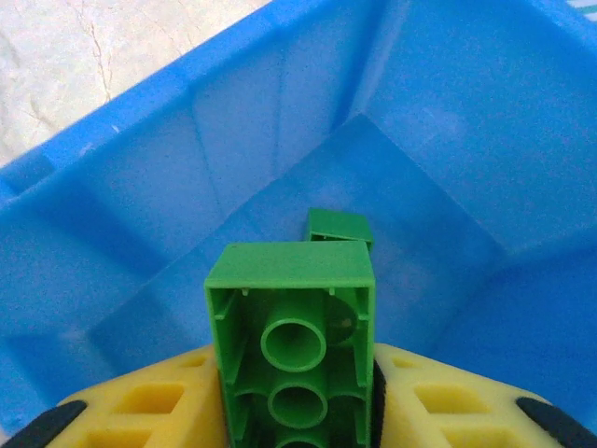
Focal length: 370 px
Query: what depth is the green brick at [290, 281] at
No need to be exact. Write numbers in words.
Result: Sixty-nine millimetres
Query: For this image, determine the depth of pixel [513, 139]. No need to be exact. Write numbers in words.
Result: One hundred fifty-seven millimetres
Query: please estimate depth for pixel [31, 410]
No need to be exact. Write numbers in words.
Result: One hundred twenty-four millimetres
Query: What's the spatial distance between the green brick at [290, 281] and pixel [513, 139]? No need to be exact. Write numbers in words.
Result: One hundred thirty-nine millimetres
